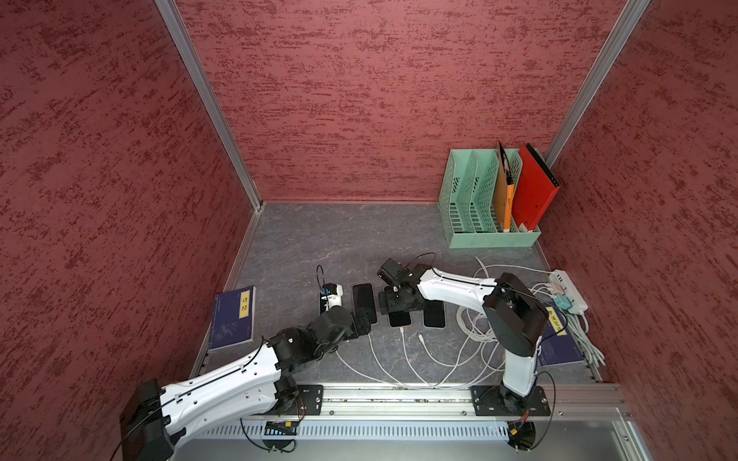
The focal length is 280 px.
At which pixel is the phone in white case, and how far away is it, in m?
(431, 319), 0.909 m
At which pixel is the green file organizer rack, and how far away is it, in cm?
(470, 209), 117.5 cm
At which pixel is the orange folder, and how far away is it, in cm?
(505, 201), 91.3 cm
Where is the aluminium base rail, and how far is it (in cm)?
(353, 410), 74.8 cm
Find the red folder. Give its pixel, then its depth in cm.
(529, 205), 95.0 cm
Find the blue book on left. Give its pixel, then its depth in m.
(233, 315), 0.887 m
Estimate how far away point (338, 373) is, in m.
0.802
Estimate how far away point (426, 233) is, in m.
1.132
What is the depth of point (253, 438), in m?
0.702
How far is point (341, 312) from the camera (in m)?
0.613
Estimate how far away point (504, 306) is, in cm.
49.1
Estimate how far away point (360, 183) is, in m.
1.195
